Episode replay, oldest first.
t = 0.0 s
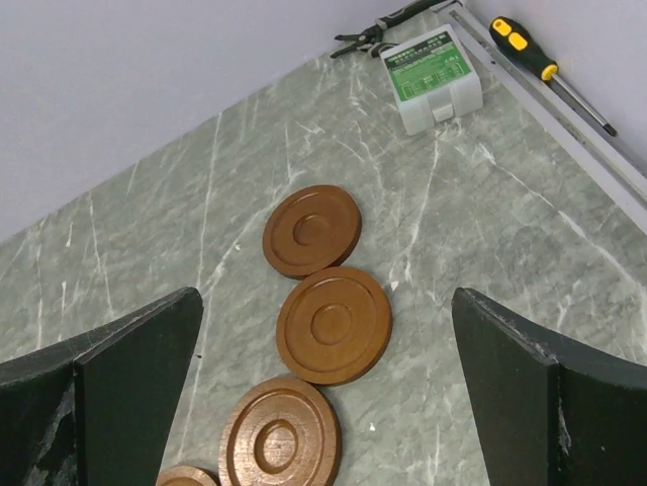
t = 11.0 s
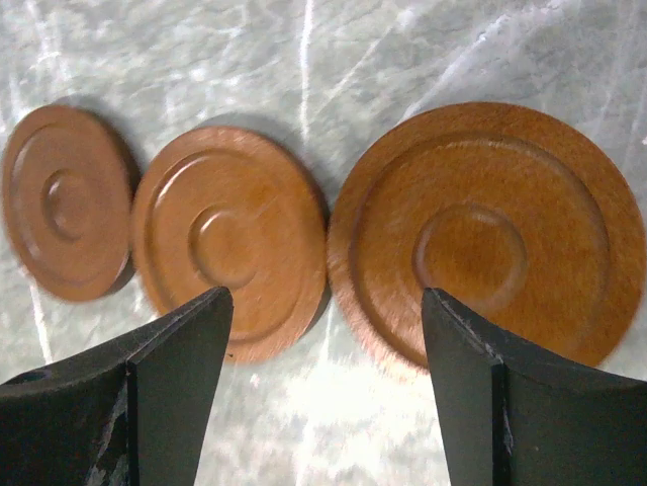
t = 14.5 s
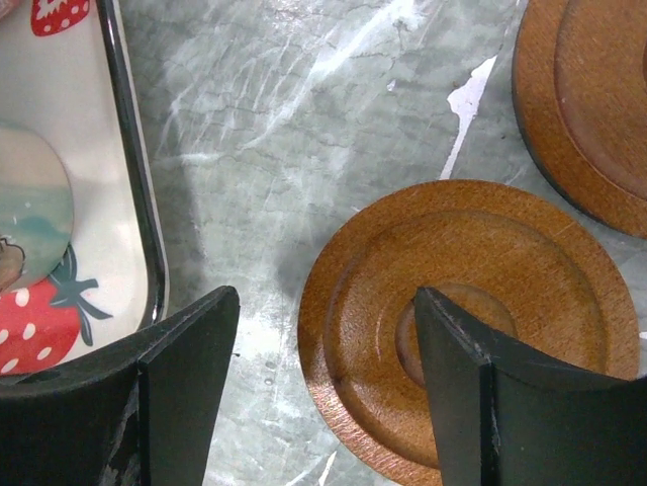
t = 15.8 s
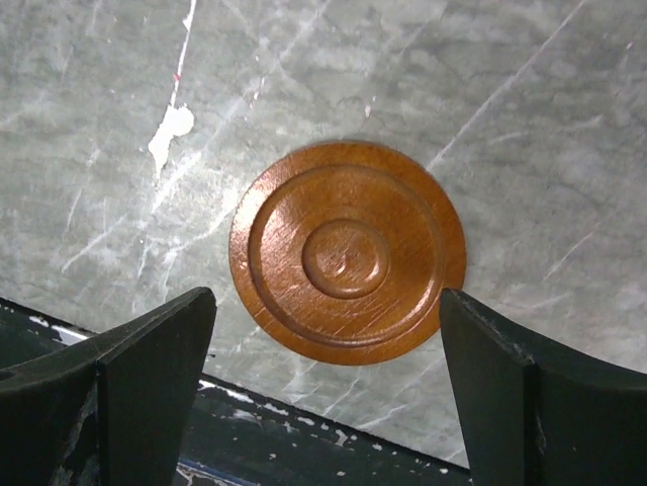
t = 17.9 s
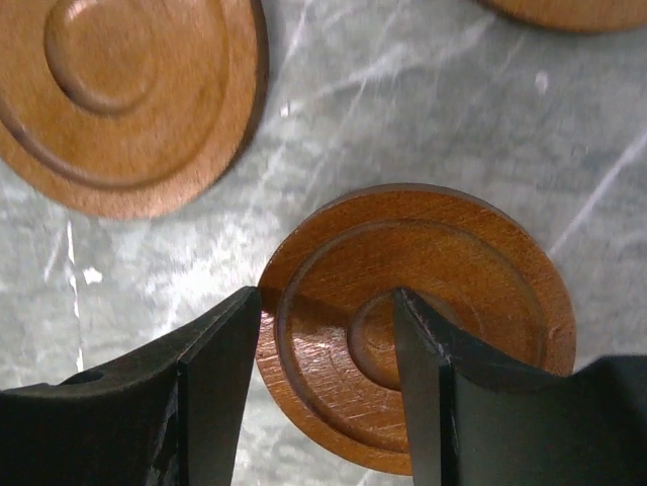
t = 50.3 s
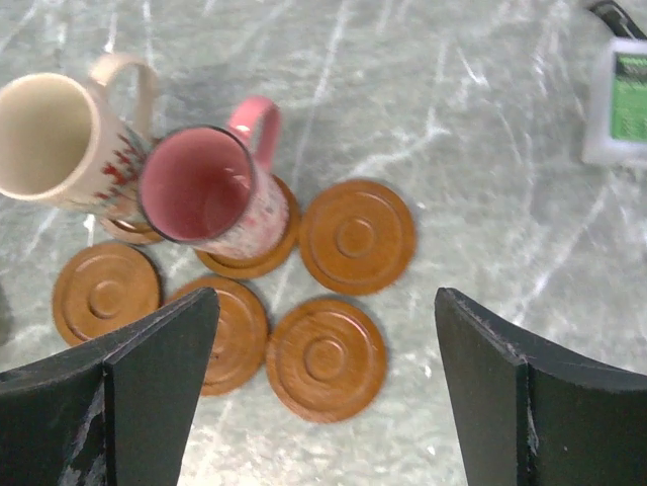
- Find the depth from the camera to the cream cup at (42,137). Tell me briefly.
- I'd estimate 0.35 m.
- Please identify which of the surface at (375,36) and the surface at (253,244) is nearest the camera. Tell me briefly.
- The surface at (253,244) is nearer the lens.
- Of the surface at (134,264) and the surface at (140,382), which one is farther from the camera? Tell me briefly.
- The surface at (134,264) is further away.
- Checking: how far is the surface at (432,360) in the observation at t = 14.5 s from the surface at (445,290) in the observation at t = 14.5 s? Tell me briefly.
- Looks like 0.03 m.
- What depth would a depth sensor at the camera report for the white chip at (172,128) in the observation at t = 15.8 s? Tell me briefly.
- 0.20 m from the camera.
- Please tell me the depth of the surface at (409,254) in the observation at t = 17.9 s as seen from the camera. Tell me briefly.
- Estimated at 0.14 m.
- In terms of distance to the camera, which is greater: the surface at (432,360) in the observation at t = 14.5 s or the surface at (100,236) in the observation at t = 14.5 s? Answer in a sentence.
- The surface at (100,236) in the observation at t = 14.5 s is deeper.
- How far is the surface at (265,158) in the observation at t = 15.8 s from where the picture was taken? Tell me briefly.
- 0.20 m, roughly.
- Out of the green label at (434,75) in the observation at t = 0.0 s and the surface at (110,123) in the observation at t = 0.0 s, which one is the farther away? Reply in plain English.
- Looks like the surface at (110,123) in the observation at t = 0.0 s.
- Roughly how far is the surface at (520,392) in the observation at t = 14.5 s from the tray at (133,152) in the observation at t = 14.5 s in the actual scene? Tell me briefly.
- It's about 0.15 m.
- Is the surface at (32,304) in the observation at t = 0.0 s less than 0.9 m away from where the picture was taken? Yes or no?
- Yes
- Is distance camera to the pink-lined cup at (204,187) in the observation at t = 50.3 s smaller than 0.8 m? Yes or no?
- Yes
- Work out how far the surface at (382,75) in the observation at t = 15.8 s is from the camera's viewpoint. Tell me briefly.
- 0.18 m or so.
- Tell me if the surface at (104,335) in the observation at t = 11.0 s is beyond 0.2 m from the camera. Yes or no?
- Yes
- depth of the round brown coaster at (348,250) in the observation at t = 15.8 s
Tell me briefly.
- 0.21 m.
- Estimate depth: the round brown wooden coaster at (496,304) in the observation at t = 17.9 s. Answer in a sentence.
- The camera is 0.14 m from the round brown wooden coaster at (496,304) in the observation at t = 17.9 s.
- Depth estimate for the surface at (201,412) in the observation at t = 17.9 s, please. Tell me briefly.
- 0.09 m, roughly.
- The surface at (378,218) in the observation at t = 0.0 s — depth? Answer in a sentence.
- The camera is 0.44 m from the surface at (378,218) in the observation at t = 0.0 s.
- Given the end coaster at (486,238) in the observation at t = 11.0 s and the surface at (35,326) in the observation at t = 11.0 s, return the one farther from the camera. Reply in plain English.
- Probably the surface at (35,326) in the observation at t = 11.0 s.
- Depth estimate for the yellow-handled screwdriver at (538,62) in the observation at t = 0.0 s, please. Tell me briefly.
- Its depth is about 0.45 m.
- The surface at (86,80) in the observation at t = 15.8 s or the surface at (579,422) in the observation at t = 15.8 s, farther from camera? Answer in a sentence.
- The surface at (86,80) in the observation at t = 15.8 s is farther.
